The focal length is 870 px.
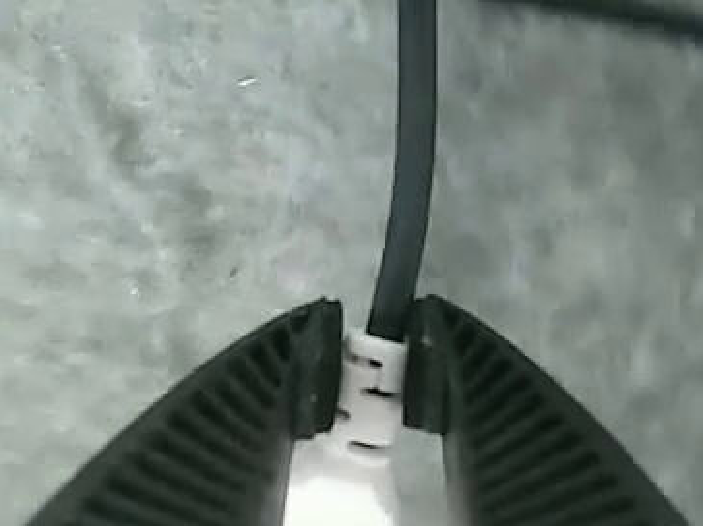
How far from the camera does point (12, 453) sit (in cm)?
18.9

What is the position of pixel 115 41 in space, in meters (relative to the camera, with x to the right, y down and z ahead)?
(-0.044, -0.041, 0.165)

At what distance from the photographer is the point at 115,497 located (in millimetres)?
93

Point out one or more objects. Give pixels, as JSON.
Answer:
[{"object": "black cord", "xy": [411, 31]}, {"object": "white two-prong plug", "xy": [341, 525]}]

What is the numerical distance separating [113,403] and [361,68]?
0.273 ft

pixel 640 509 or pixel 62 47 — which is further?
pixel 62 47

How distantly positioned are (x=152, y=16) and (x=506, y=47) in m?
0.066

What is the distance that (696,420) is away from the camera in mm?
165

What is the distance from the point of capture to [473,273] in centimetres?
16.5

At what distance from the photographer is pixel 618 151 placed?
15.6 cm

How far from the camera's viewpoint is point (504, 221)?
0.162 m

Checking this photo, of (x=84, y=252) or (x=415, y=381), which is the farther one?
(x=84, y=252)

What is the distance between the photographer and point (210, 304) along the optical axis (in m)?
0.174

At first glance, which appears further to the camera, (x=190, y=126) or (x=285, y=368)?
(x=190, y=126)

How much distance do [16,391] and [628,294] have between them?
0.122 meters

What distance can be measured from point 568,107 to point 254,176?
60mm

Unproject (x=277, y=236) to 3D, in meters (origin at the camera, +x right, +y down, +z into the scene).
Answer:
(-0.014, -0.005, 0.169)

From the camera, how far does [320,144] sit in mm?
164
